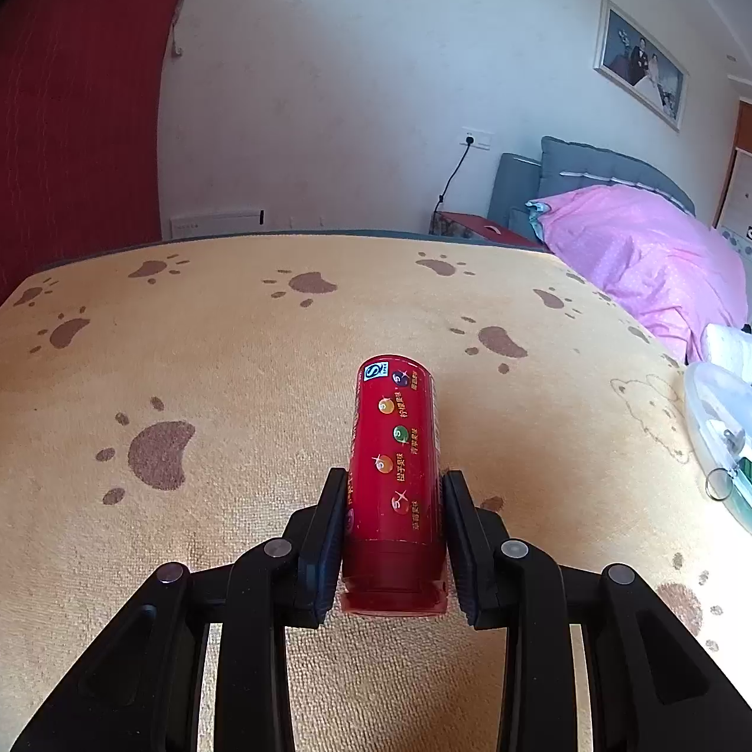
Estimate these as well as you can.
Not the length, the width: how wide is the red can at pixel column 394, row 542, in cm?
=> About 2.8 centimetres
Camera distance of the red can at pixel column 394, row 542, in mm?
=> About 92 millimetres
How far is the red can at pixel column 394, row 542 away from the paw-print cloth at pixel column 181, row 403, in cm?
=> About 15.3 centimetres
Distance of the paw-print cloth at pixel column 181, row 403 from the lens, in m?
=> About 0.181 metres
